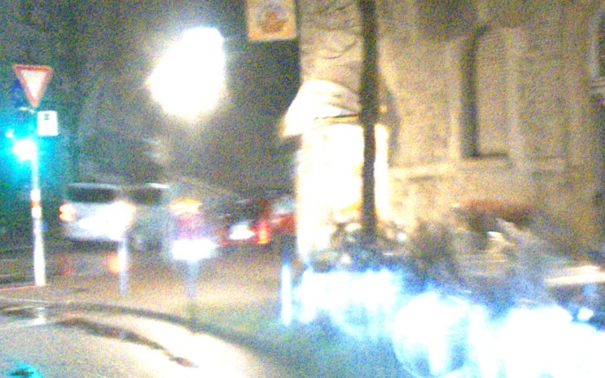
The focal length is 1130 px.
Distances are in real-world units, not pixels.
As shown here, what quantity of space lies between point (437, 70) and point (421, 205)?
2.17 meters

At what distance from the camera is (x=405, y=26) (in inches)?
751

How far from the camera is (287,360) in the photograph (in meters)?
10.8

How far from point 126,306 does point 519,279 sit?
9.46 m

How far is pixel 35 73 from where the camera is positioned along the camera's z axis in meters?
21.2

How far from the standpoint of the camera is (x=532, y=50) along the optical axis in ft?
52.9

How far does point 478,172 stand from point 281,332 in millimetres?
6207

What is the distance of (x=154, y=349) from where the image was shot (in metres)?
11.8

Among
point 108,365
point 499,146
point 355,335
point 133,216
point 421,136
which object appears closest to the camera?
point 355,335

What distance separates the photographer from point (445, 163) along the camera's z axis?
18148 mm

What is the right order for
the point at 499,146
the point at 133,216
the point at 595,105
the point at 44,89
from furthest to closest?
the point at 133,216
the point at 44,89
the point at 499,146
the point at 595,105

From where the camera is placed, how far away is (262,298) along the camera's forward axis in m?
15.6

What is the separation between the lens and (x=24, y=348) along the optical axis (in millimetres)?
12419

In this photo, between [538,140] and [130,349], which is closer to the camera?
[130,349]

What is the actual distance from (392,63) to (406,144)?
1371 millimetres

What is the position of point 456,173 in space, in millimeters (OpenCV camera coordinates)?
(2451, -239, 17809)

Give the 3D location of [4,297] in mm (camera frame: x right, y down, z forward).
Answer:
(-4911, 1709, 19199)

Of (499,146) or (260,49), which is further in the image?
(260,49)

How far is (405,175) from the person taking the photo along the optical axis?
19070mm

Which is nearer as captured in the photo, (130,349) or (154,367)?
(154,367)

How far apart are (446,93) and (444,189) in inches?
58.7

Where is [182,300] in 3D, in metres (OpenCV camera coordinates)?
(-1.74, 1.55, 16.74)

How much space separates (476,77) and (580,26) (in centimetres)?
270
